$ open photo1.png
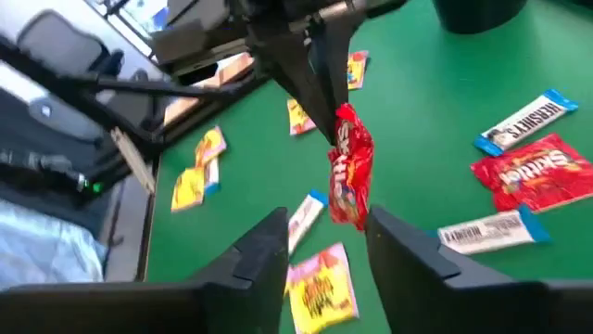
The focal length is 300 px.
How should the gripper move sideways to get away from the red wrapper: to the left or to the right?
left

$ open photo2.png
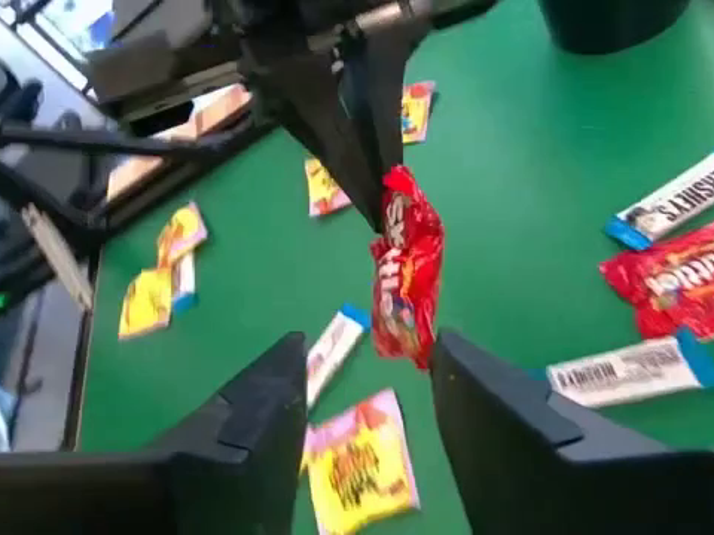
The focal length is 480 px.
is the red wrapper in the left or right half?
right

